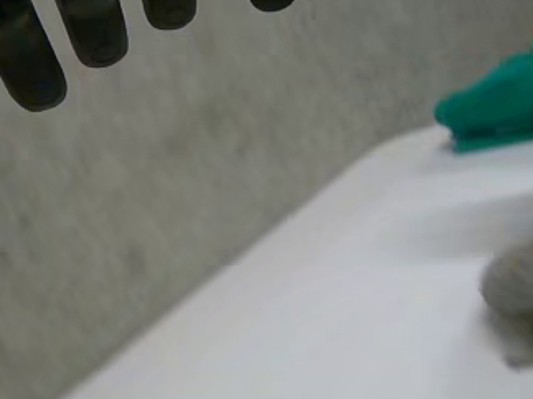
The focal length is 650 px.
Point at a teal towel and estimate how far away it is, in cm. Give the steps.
Position in the image: (499, 111)
Edge pixels: (484, 78), (499, 146)
Apparent span = sqrt((499 - 484)**2 + (146 - 78)**2) = 70 px
True span ~ 6.9 cm
Depth = focal length * true span / apparent span = 650 * 6.9 / 70 = 64.1 cm
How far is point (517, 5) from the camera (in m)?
1.29
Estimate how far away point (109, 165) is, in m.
0.70
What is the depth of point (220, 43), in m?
0.81
